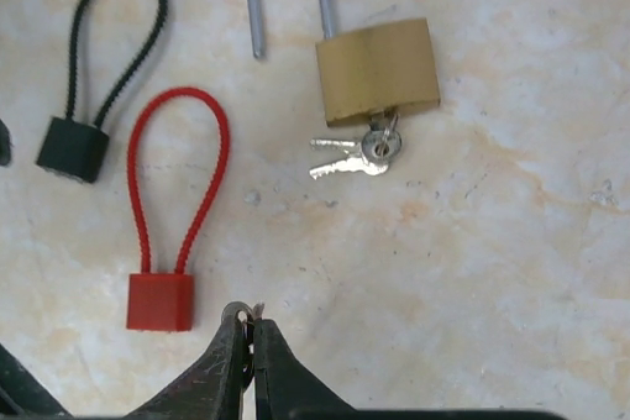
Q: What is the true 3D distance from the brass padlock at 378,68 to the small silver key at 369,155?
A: ~4.3 centimetres
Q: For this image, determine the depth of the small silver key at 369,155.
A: ~24.4 centimetres
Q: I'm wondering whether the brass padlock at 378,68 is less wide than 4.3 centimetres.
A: no
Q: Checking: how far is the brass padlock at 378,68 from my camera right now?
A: ~24.0 centimetres
